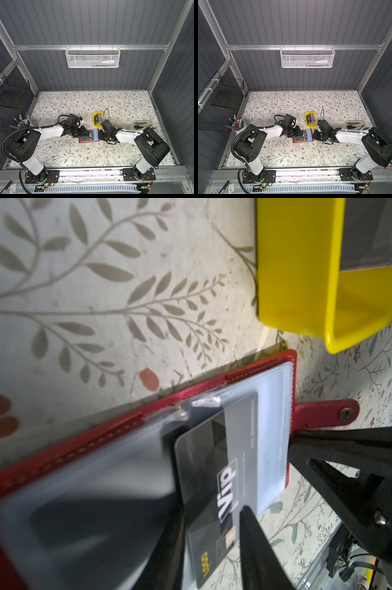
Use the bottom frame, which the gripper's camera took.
| lateral move to align with the yellow tray at <298, 283> | right: 3.5 centimetres |
| the snap strap at <329, 412> relative offset (hand frame) | right: 8.1 centimetres; up: 1.0 centimetres; forward: 6.7 centimetres |
| up-down alignment to the yellow tray at <298, 283>, tool frame | up: 8.5 centimetres |
